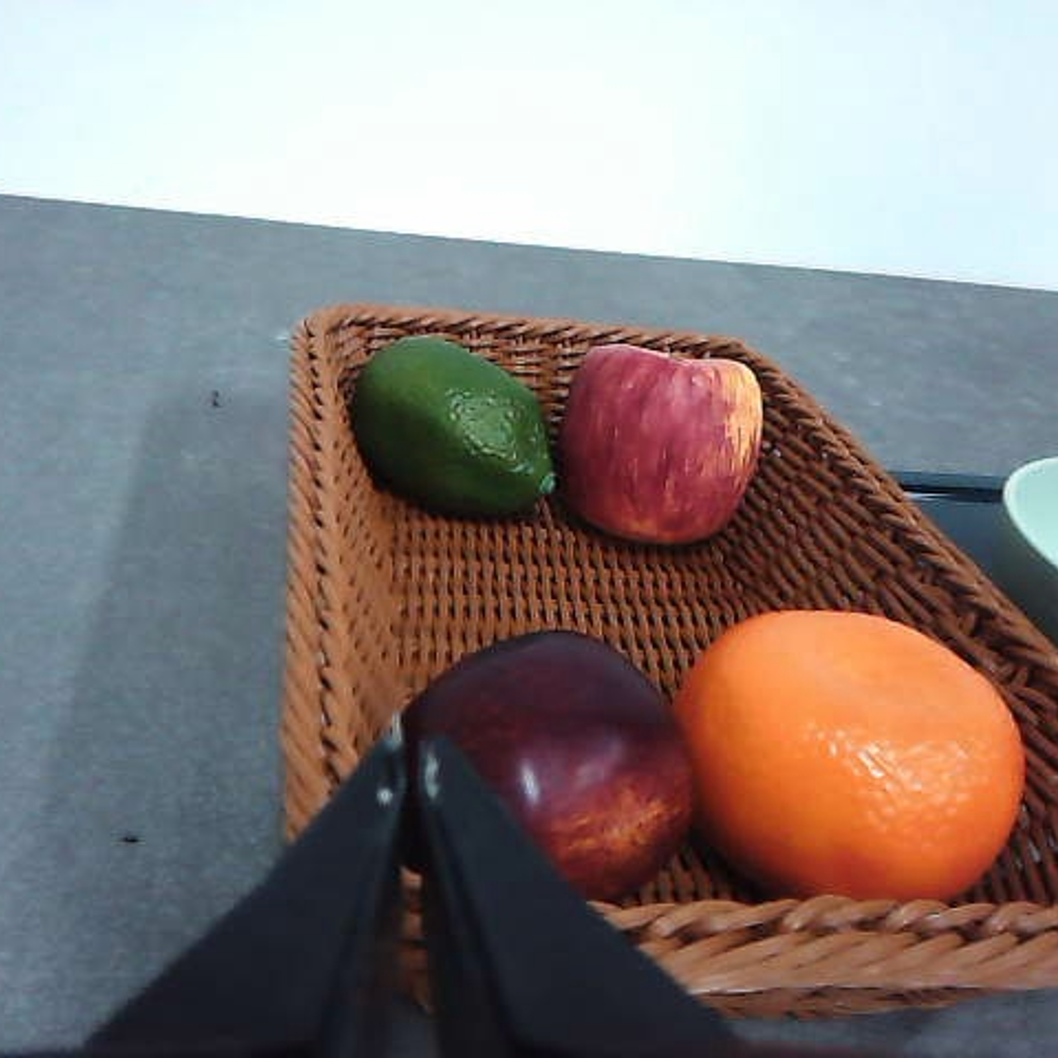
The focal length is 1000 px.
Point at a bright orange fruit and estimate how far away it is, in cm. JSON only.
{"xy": [849, 754], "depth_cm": 21.3}
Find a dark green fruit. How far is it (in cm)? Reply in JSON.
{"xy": [455, 424], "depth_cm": 34.9}
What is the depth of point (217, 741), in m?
0.283
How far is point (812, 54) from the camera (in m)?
0.672
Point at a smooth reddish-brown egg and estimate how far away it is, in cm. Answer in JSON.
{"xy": [556, 763], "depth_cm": 19.9}
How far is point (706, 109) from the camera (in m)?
0.687
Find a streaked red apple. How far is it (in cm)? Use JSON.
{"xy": [660, 444], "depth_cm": 33.7}
